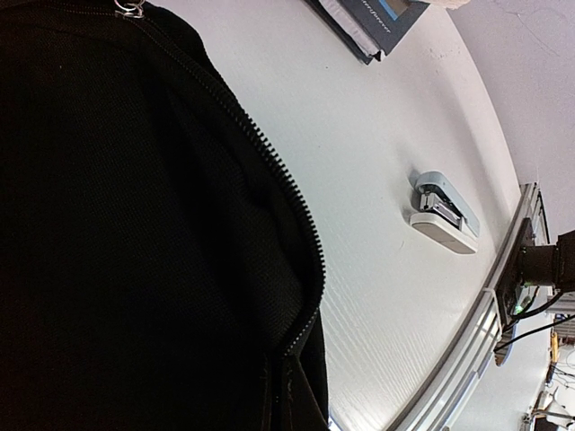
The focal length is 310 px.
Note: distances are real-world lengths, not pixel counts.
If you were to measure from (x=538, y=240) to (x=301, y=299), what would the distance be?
0.607m

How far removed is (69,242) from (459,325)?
37.4 centimetres

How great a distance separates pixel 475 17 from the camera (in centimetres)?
37.9

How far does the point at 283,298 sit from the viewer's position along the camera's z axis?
4.62 inches

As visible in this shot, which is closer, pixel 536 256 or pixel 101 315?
pixel 101 315

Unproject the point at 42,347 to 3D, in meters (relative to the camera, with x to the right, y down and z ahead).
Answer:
(-0.111, 0.065, 0.103)

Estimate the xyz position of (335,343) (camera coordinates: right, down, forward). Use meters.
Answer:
(0.041, 0.097, 0.207)

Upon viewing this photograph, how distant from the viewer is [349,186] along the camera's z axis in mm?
226

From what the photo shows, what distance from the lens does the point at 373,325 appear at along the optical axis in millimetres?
226

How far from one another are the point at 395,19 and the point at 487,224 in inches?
11.28

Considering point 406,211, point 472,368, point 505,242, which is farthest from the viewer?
point 505,242

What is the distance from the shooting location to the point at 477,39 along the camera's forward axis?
39.9cm

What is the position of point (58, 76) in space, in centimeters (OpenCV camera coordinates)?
(-10.5, -6.3, 10.9)

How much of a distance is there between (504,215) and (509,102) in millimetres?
208

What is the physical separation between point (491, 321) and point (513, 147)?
32.5 centimetres

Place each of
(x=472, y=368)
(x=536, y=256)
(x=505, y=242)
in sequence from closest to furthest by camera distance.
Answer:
(x=472, y=368), (x=536, y=256), (x=505, y=242)

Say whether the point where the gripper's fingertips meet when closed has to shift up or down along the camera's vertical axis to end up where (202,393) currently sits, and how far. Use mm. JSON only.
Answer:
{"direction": "down", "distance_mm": 37}

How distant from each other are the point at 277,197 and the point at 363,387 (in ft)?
0.646

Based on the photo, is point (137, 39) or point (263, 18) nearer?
point (137, 39)

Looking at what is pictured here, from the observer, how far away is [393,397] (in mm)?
235

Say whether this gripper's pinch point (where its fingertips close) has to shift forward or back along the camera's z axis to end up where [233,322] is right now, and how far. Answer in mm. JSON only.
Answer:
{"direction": "forward", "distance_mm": 34}

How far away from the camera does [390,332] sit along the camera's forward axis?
0.772ft

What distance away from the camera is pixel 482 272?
33.4cm

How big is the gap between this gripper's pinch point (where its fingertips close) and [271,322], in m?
0.023

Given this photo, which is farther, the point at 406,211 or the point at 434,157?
the point at 434,157

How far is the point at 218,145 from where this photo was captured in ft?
0.395

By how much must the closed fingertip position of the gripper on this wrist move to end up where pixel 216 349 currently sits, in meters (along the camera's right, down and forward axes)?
(-0.029, 0.012, 0.035)
